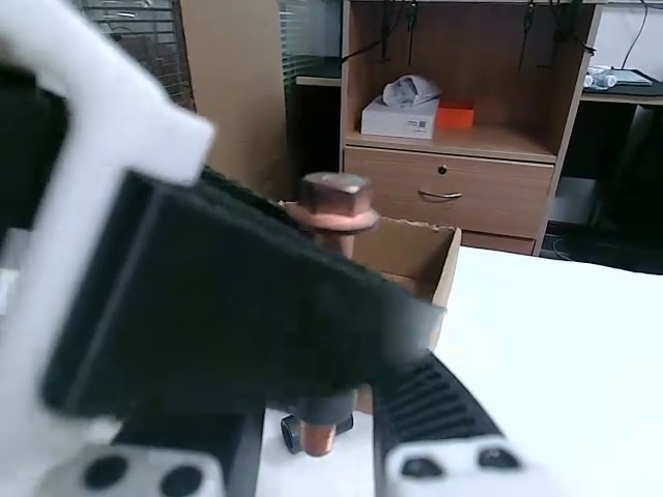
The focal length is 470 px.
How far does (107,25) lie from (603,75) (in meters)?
1.318

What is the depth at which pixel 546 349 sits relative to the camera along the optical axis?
0.312m

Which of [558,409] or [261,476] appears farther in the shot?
[558,409]

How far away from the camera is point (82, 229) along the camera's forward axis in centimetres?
6.1

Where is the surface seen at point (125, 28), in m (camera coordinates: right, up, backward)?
(-0.462, 0.474, -1.007)

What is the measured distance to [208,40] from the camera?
3.692 feet

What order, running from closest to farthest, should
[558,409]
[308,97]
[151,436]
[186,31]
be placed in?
[151,436] → [558,409] → [186,31] → [308,97]

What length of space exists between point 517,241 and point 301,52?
1.032 m

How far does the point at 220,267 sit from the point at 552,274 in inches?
15.26

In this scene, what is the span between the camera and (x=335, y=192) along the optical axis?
10.0 centimetres

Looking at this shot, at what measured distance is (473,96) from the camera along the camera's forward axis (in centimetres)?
132.0

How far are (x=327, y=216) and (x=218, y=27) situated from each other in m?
1.216

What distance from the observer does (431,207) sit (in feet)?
3.954

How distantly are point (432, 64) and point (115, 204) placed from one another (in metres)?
1.381

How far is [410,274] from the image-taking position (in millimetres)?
387

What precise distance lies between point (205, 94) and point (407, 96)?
516 millimetres

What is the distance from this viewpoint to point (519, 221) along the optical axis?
1.148 m

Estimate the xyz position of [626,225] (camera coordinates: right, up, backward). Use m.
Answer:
(1.046, 0.087, -1.717)

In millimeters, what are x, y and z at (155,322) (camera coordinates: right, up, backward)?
(-25, -10, -63)

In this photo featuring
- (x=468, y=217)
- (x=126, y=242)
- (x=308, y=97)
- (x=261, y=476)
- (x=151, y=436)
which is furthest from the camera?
(x=308, y=97)

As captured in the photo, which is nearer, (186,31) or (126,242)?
(126,242)

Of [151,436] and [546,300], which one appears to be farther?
[546,300]

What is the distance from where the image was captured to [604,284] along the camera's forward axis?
387 millimetres
